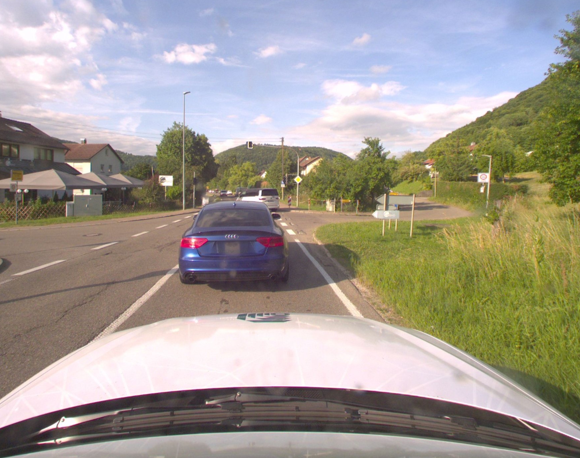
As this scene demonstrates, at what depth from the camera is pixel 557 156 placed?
1146 cm

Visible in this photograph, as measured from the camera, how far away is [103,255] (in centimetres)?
818

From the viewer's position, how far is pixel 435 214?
87.8 ft

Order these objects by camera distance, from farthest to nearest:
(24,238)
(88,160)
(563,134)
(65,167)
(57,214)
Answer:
(88,160) > (65,167) > (57,214) > (24,238) > (563,134)

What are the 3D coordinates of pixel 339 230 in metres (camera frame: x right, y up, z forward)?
(1.75, 0.00, 12.18)

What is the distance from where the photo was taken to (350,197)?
27.7 m

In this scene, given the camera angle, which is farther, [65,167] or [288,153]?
[288,153]

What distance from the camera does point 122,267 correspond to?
6.65 m

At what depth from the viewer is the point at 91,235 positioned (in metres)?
12.8

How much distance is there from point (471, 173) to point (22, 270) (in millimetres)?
61195

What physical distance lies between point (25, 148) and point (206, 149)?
131 feet

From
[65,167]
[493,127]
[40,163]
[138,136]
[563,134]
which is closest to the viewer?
[563,134]

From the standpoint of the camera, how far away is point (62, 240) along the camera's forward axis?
1147 cm

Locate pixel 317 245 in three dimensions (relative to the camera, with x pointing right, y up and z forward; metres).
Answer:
(0.73, -0.43, 9.54)

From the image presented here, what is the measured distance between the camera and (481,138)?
204 feet

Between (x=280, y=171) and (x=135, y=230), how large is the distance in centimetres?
3979

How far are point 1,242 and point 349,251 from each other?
1298 cm

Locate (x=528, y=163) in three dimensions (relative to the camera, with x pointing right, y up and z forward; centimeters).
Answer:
(825, 232, 1198)

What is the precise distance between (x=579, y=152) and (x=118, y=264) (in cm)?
1436

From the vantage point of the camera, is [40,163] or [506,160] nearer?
[40,163]

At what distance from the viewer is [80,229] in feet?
51.0

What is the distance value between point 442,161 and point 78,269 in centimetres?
6347

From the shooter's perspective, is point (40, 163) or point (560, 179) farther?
point (40, 163)
